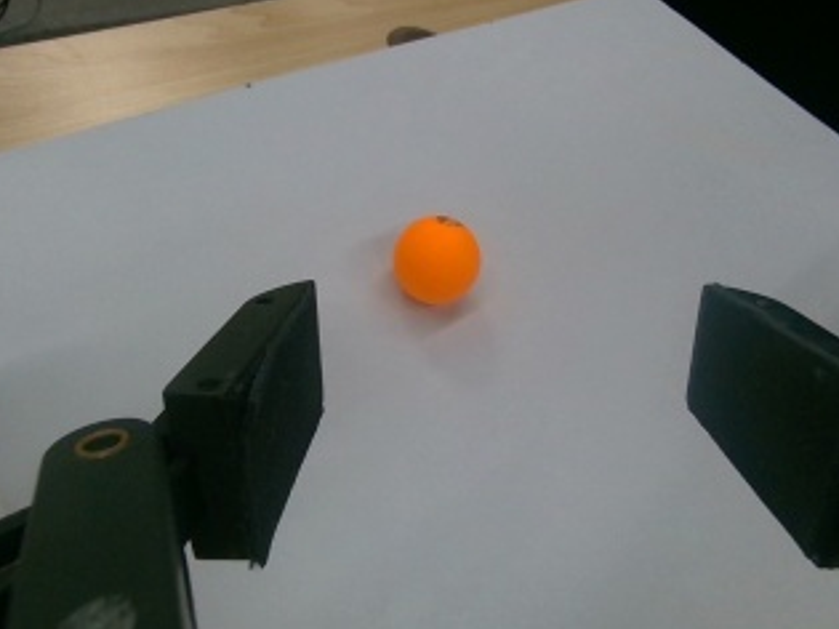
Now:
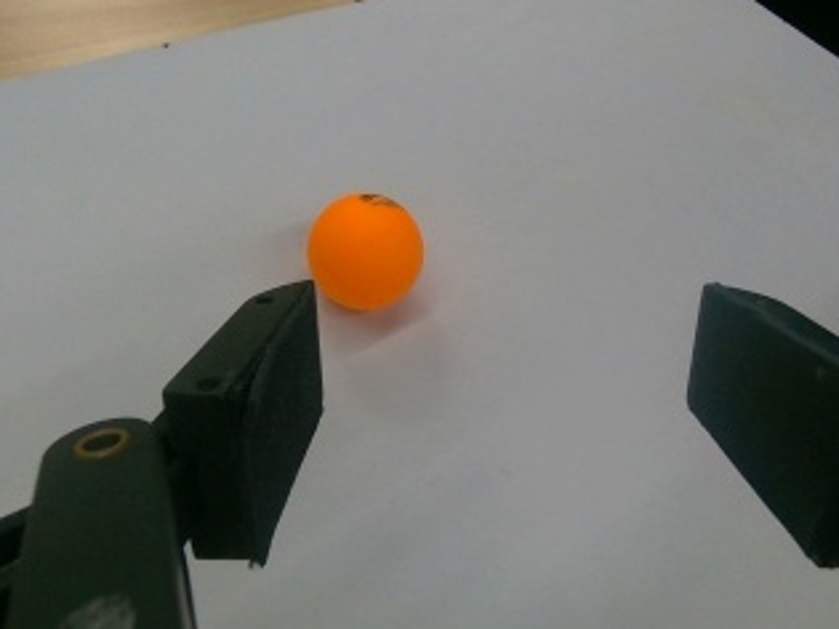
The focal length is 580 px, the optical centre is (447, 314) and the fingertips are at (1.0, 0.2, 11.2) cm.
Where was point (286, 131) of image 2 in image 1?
[354, 160]
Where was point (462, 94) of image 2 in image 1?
[491, 127]
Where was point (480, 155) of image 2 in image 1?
[509, 180]
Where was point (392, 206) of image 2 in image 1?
[458, 225]
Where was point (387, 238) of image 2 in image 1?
[457, 250]
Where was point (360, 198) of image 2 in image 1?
[435, 219]
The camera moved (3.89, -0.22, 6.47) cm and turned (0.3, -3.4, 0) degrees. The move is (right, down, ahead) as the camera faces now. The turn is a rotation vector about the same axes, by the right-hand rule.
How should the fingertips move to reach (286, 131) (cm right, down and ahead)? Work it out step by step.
Same point in image 1: (354, 160)
Lens distortion: small
Corrected for the turn = (354, 160) rotated by (-0.3, 3.4, 0) degrees = (389, 164)
Parallax in x = 389 - 286 = 103 px
Pixels from centre = 389 - 447 = -58 px
Depth = (focal length * move right - pixels from centre * move ahead) / parallax = (580 * 3.89 - (-58) * 6.47) / 103 = (2256.2 - (-375.26)) / 103 = 2631.46 / 103 = 25.5 cm
Right of the camera = (x - centre x) * depth / focal length = (286 - 447) * 25.5 / 580 = -7.1 cm
Down from the camera = (y - centre y) * depth / focal length = (131 - 314) * 25.5 / 580 = -8.0 cm
From the fingertips = (right, down, depth) - fingertips = (-7.1, -8.0, 25.5) - (1.0, 0.2, 11.2) = (-8.1, -8.2, 14.3) cm
Between the fingers? no
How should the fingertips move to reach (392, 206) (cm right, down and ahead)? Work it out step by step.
Same point in image 1: (458, 225)
Lens distortion: small
Corrected for the turn = (458, 225) rotated by (-0.3, 3.4, 0) degrees = (492, 228)
Parallax in x = 492 - 392 = 100 px
Pixels from centre = 492 - 447 = 45 px
Depth = (focal length * move right - pixels from centre * move ahead) / parallax = (580 * 3.89 - 45 * 6.47) / 100 = (2256.2 - 291.15) / 100 = 1965.05 / 100 = 19.7 cm
Right of the camera = (x - centre x) * depth / focal length = (392 - 447) * 19.7 / 580 = -1.9 cm
Down from the camera = (y - centre y) * depth / focal length = (206 - 314) * 19.7 / 580 = -3.7 cm
From the fingertips = (right, down, depth) - fingertips = (-1.9, -3.7, 19.7) - (1.0, 0.2, 11.2) = (-2.9, -3.9, 8.5) cm
Between the fingers? no
